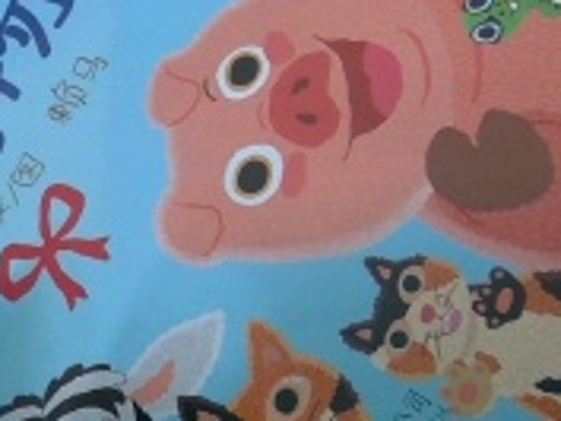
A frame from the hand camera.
Q1. what depth is the spot at (144, 346) at
I need it in cm.
A1. about 11.0 cm

Q2. Kindly provide the distance between the book near (283, 153) and the spot at (464, 11). I need it in cm.
A2. about 3.4 cm

Q3. What depth does the camera see the spot at (156, 7) at, in cm?
A3. about 13.0 cm

Q4. Depth to the book near (283, 153), please. I need it in cm.
A4. about 11.1 cm

Q5. Can you measure the spot at (156, 7) to the spot at (502, 314), in cm?
A5. about 8.3 cm

Q6. Estimate depth: the spot at (464, 11). I need it in cm.
A6. about 10.7 cm

